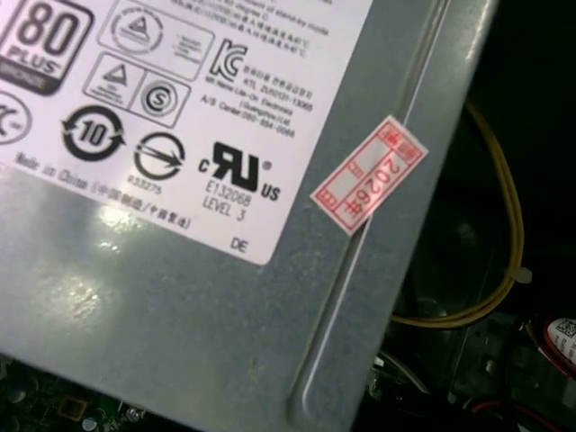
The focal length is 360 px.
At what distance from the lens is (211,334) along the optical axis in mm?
41

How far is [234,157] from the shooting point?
4.3 centimetres

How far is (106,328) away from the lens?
4.0 centimetres

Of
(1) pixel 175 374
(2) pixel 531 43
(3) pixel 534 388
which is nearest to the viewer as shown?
(1) pixel 175 374

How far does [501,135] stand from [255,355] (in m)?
0.135

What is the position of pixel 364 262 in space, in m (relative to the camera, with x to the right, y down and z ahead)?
(0.009, 0.005, 0.043)

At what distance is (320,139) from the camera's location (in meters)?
0.045

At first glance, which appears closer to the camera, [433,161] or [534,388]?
[433,161]

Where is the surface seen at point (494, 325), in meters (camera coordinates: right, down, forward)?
(0.115, 0.058, 0.196)

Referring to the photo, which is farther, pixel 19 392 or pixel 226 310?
pixel 19 392

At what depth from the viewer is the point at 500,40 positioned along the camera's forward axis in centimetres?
10.0

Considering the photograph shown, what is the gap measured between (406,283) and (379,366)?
0.154 feet

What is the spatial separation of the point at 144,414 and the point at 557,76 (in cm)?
21.2

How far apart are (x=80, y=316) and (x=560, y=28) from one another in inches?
4.83

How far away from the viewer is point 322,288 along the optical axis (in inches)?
1.68

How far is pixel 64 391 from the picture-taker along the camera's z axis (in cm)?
16.8

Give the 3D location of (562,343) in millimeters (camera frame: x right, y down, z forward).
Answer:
(105, 47, 135)

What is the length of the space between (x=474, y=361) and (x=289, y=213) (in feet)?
0.649

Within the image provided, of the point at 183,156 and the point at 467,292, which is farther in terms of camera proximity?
the point at 467,292

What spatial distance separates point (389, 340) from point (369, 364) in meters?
0.158

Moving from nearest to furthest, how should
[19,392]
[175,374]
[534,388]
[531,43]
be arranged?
[175,374] → [531,43] → [19,392] → [534,388]

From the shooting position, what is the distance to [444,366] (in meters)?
0.194

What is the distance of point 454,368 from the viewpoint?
7.60 inches
